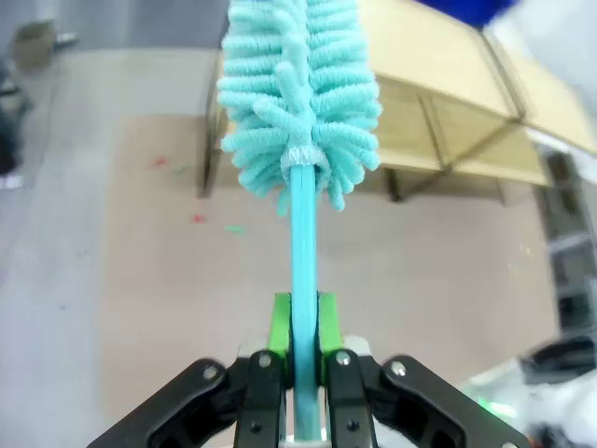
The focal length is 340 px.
distance camera to pixel (x=589, y=210)	1339 millimetres
more remote of pixel (x=18, y=169) and the fluffy teal duster at (x=298, y=84)	Pixel (x=18, y=169)
d(the fluffy teal duster at (x=298, y=84), pixel (x=18, y=169))	1744 millimetres
